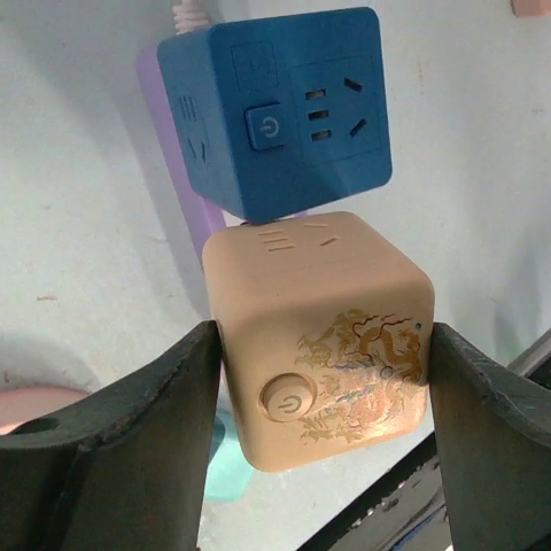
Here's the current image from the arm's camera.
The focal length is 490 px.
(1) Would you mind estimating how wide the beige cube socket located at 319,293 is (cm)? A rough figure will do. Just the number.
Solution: 6
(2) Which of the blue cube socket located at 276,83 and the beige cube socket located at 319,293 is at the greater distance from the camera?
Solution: blue cube socket
